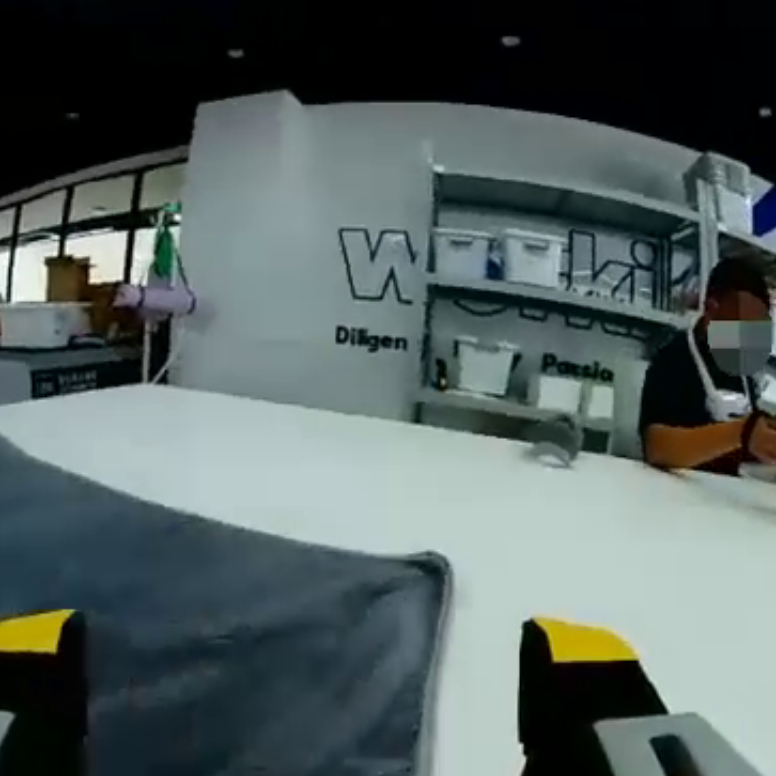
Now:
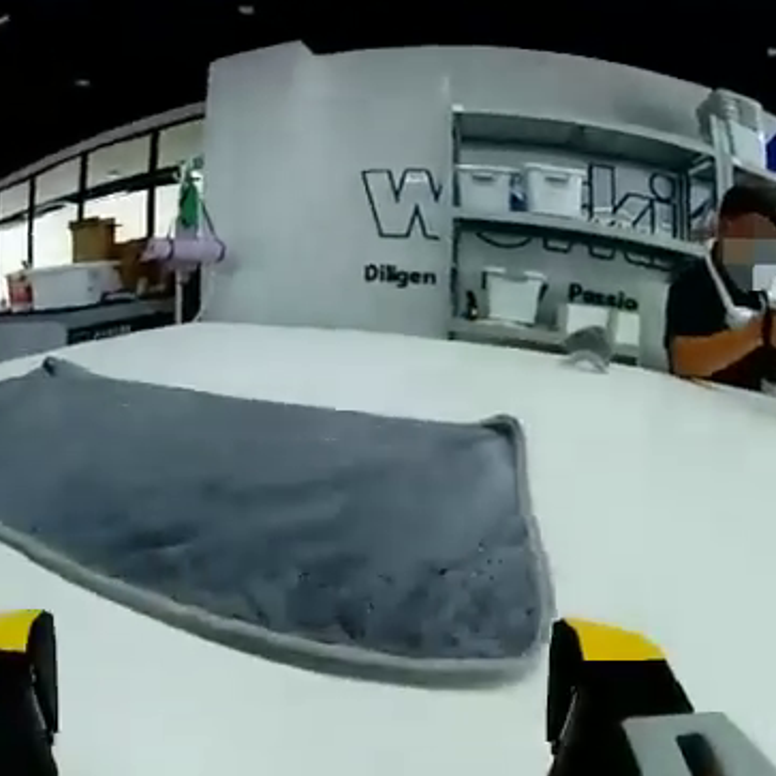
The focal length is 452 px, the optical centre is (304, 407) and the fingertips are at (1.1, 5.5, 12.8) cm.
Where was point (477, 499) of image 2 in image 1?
[376, 676]
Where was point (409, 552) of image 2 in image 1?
[277, 752]
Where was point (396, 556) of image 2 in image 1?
[261, 757]
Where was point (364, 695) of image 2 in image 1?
out of view
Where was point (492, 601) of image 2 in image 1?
out of view
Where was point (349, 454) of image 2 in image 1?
[255, 597]
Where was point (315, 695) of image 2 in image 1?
out of view
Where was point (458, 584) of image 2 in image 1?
out of view
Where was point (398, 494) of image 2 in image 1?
[293, 660]
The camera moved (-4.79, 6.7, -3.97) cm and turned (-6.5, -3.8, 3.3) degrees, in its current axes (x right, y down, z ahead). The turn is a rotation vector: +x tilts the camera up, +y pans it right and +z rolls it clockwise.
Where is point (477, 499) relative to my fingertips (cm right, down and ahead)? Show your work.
Same point in image 1: (376, 676)
Lens distortion: too large to triangulate
Depth ≈ 28.3 cm
Right of the camera ≈ 11.6 cm
Down from the camera ≈ 6.1 cm
From the fingertips = (right, down, depth) - fingertips = (11.6, 6.1, 28.3) - (1.1, 5.5, 12.8) = (10.5, 0.6, 15.5) cm
Between the fingers? no
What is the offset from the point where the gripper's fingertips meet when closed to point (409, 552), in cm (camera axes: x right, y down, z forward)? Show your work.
Same point in image 1: (277, 752)
Lens distortion: too large to triangulate
Depth ≈ 22.9 cm
Right of the camera ≈ 5.6 cm
Down from the camera ≈ 7.8 cm
From the fingertips = (right, down, depth) - fingertips = (5.6, 7.8, 22.9) - (1.1, 5.5, 12.8) = (4.5, 2.3, 10.1) cm
Between the fingers? no
